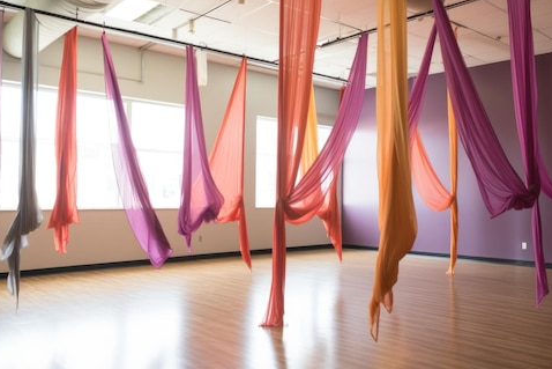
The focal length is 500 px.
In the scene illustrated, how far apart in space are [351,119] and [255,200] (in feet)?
17.3

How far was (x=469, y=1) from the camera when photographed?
5335mm

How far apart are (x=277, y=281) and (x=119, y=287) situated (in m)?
2.70

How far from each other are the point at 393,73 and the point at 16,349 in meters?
3.23

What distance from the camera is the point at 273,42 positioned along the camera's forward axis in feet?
23.4

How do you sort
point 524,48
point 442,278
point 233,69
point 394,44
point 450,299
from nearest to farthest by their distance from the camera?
point 394,44 < point 524,48 < point 450,299 < point 442,278 < point 233,69

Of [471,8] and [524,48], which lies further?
[471,8]

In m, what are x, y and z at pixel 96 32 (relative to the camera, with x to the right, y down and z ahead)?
(-2.51, -2.12, 7.07)

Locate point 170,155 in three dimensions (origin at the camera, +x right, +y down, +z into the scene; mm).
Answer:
(-1760, -485, 8412)

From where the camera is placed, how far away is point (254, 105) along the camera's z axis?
9268 millimetres

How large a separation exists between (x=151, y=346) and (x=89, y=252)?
4115 millimetres

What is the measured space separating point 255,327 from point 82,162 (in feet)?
15.0

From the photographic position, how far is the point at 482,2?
5481 mm

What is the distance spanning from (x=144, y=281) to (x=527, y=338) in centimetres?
448

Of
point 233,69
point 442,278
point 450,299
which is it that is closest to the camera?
point 450,299

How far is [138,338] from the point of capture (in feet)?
12.8

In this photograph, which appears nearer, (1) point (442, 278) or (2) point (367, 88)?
(1) point (442, 278)

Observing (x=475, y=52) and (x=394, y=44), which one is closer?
(x=394, y=44)

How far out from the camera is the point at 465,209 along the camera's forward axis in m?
8.45

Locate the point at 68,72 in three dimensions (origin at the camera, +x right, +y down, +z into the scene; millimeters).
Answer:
(-1985, -1077, 4864)

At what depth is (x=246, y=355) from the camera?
343 cm

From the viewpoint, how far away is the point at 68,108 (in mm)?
4934

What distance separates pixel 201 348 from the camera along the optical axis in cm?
359
